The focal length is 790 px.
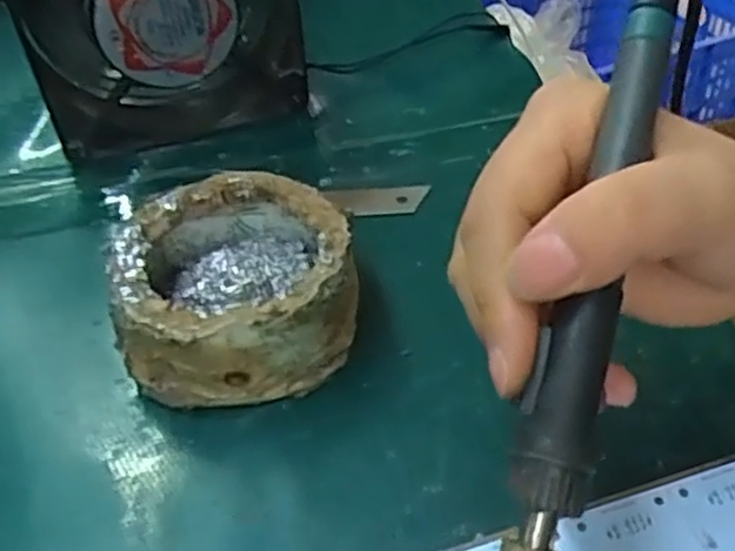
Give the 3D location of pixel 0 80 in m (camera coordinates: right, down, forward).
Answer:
(-0.205, -0.110, 0.461)

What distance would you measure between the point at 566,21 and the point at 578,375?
0.812 m

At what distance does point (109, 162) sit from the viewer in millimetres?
385

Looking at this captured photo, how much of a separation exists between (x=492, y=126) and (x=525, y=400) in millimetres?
243

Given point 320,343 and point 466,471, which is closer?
point 466,471

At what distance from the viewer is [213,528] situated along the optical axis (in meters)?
0.245

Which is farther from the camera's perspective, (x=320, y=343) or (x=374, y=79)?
(x=374, y=79)

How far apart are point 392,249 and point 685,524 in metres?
0.165

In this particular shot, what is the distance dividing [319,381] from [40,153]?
20.8 cm

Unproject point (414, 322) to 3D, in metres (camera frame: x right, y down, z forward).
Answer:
(0.018, 0.018, 0.303)

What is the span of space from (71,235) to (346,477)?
173 millimetres

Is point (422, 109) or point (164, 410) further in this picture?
point (422, 109)

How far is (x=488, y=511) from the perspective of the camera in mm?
238

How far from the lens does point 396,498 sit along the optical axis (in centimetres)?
24.6

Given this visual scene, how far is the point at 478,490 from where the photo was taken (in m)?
0.245

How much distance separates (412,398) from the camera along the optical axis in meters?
0.274

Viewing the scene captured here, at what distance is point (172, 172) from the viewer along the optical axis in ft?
1.234

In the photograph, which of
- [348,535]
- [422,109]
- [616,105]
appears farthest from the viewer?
[422,109]

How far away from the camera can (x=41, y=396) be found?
0.285 m

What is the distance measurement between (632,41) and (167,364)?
0.175m

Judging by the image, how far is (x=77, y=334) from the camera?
0.306m

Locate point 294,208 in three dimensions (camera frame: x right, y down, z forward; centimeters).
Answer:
(-2.7, -2.5, 30.1)

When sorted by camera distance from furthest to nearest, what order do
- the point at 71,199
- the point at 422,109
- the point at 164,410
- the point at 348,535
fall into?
the point at 422,109, the point at 71,199, the point at 164,410, the point at 348,535
